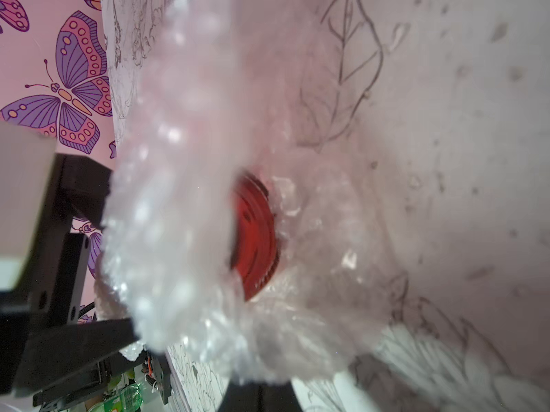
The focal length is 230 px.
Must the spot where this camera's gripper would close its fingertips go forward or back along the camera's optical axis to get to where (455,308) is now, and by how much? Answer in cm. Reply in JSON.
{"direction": "back", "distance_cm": 3.4}

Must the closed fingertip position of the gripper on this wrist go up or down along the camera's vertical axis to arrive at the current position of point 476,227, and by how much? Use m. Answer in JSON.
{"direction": "up", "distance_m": 0.045}

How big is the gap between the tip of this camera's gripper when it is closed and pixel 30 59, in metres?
0.645

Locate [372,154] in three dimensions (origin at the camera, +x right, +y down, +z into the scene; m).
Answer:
(0.029, -0.014, 0.071)

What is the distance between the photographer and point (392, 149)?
0.218 ft

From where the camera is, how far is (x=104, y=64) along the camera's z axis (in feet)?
1.594

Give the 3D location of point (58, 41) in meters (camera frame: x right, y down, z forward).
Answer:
(-0.434, -0.308, 0.427)

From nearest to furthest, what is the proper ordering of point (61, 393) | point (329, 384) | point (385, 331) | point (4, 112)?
point (385, 331)
point (329, 384)
point (61, 393)
point (4, 112)

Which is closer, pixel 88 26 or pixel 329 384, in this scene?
pixel 329 384

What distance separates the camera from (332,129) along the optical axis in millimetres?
80

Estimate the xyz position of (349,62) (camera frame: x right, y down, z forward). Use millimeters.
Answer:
(23, -41, 72)

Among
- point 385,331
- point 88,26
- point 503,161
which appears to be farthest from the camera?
point 88,26

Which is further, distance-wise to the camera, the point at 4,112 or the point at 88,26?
the point at 88,26

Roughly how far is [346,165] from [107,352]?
4.78 inches

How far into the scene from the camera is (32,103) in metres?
0.428

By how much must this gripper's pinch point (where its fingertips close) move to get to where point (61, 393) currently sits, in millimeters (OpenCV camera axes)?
(-281, 186, 197)

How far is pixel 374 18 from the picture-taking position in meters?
0.066

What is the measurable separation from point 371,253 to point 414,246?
0.013 meters

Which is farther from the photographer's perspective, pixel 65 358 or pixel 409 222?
pixel 65 358

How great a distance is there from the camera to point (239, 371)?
6.9cm

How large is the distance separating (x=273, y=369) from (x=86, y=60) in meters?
0.657

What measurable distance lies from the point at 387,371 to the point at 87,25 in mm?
694

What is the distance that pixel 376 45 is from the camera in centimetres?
6.6

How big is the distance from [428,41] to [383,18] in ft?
0.047

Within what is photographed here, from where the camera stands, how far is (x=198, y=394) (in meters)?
0.237

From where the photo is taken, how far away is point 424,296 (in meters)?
0.067

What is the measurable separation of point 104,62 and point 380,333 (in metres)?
0.670
